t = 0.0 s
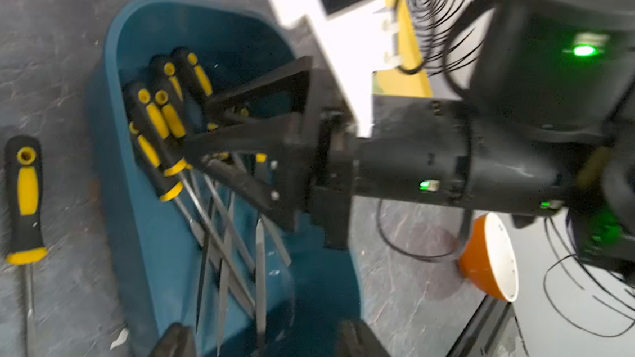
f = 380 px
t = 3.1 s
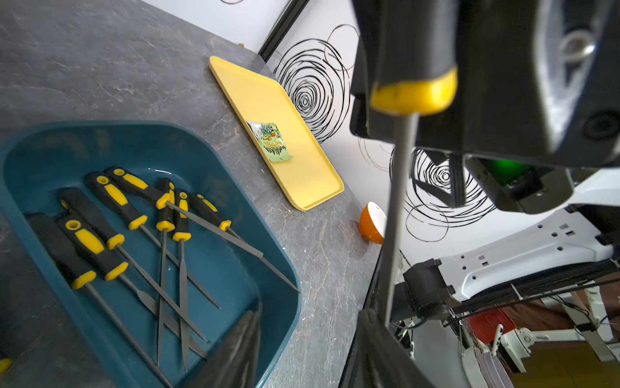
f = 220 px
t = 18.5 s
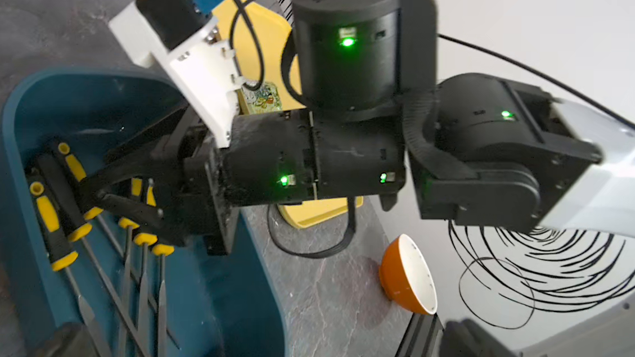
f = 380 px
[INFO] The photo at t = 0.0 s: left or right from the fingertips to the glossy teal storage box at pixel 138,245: left
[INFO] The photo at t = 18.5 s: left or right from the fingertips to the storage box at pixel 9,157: left
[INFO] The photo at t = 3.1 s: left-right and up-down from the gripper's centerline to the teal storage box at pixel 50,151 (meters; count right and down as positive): [-0.210, -0.039]
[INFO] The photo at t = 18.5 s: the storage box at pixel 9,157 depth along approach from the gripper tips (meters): 0.104
